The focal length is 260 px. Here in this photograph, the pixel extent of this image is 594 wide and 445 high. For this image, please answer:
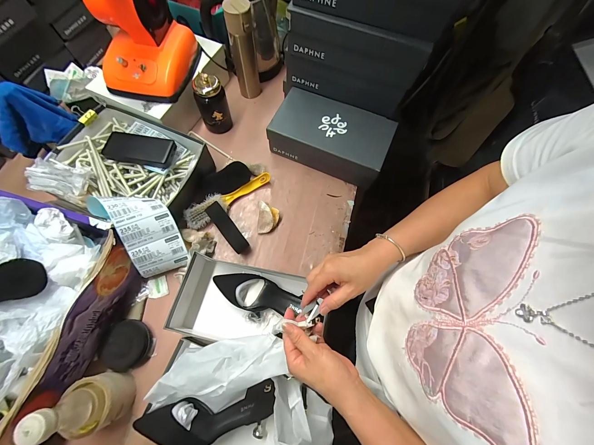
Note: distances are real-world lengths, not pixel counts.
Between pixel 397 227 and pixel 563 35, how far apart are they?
1.974ft

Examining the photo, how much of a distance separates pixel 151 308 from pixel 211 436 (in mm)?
279

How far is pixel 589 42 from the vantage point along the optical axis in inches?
21.22

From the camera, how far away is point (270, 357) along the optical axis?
0.43 metres

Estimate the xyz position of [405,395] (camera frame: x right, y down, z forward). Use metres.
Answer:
(0.124, 0.198, 0.293)

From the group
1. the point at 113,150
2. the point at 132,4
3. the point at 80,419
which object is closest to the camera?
the point at 80,419

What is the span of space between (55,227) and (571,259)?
26.71 inches

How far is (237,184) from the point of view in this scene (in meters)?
0.67

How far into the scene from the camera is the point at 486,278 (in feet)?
0.72

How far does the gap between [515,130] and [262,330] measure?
2.828 feet

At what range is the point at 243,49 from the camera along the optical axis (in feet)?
2.15

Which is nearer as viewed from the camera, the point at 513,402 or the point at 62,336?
the point at 513,402

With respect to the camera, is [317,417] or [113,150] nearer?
[317,417]

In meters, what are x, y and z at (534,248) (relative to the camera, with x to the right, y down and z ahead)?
(0.184, 0.020, 0.197)

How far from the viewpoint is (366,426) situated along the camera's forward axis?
11.50 inches

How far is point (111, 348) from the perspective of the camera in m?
0.49

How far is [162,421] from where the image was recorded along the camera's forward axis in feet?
1.52

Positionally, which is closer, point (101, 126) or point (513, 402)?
point (513, 402)

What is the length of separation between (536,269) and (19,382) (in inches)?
28.66

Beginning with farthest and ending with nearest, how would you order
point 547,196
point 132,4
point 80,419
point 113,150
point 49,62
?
point 49,62
point 113,150
point 132,4
point 80,419
point 547,196

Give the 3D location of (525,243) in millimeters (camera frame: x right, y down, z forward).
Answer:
(181, 16, 203)

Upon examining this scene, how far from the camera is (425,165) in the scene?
37.09 inches

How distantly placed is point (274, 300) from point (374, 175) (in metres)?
0.37
